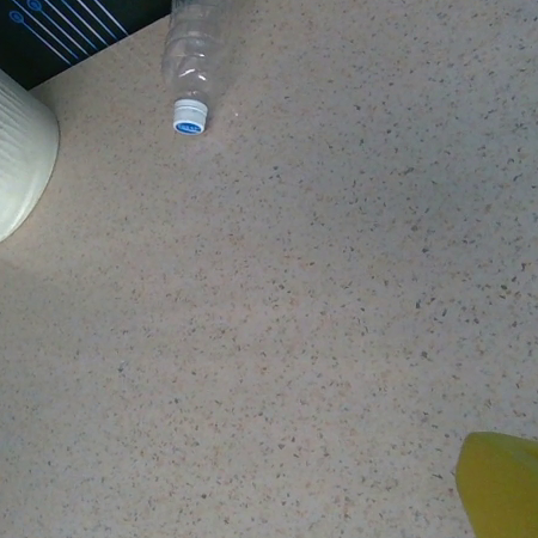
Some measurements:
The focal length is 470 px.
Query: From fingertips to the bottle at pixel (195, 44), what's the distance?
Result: Approximately 41.2 centimeters.
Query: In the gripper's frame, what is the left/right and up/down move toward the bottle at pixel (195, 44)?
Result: 2.3 centimeters to the left, 7.9 centimeters up.
